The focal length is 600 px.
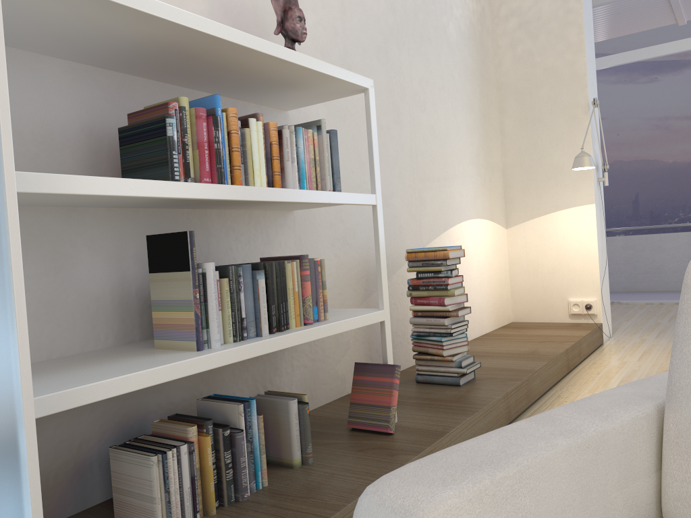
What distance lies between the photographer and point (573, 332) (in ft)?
14.2

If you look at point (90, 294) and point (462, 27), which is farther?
point (462, 27)

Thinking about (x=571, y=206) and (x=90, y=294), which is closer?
(x=90, y=294)

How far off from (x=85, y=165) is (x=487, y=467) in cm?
154

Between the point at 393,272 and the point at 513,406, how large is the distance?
982 millimetres

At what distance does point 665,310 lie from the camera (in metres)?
6.19

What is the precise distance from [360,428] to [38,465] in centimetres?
150

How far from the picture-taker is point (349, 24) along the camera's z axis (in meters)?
3.14

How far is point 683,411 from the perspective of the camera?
39.4 inches

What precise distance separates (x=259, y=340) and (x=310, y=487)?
0.48 m

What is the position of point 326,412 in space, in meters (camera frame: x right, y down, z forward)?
(-0.09, 0.68, 2.66)

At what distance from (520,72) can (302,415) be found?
3841mm

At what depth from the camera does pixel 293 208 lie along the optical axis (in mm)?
2509

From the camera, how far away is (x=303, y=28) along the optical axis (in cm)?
227

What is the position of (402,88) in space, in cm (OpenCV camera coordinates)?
(34, -102, 359)

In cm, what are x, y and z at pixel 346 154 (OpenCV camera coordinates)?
(1, -53, 306)

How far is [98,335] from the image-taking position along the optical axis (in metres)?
1.85

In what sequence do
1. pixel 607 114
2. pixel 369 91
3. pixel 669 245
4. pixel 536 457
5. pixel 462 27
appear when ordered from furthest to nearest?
pixel 607 114 → pixel 669 245 → pixel 462 27 → pixel 369 91 → pixel 536 457

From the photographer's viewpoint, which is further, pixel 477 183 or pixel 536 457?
pixel 477 183

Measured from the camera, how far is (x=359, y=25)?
3217mm

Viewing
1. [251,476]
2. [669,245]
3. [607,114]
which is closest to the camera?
[251,476]

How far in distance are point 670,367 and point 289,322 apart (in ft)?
4.03

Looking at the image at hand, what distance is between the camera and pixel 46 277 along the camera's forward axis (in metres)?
1.73
